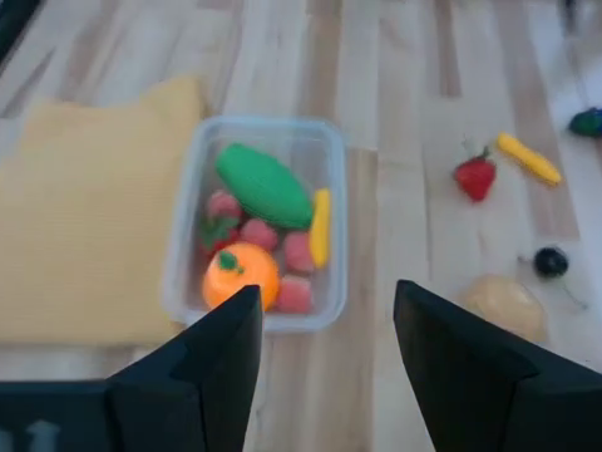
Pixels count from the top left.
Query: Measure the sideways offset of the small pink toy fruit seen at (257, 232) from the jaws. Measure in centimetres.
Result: 3.5 left
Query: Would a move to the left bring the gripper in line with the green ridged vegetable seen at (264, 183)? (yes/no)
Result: Yes.
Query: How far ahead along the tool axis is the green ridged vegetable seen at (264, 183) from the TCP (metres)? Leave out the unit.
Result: 0.214
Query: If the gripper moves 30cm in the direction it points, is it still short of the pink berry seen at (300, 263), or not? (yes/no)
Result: No.
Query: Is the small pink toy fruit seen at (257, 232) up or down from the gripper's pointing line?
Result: down
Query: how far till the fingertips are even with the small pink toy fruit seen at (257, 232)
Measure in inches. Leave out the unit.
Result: 7.9
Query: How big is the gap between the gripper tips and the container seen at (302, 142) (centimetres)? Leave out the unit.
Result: 25.1
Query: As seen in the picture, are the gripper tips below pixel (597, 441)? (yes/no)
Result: No.
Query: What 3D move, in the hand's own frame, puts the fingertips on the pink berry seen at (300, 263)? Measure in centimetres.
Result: 0.2 left, 7.4 down and 18.7 forward
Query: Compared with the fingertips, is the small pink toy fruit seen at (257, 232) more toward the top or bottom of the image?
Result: Top.
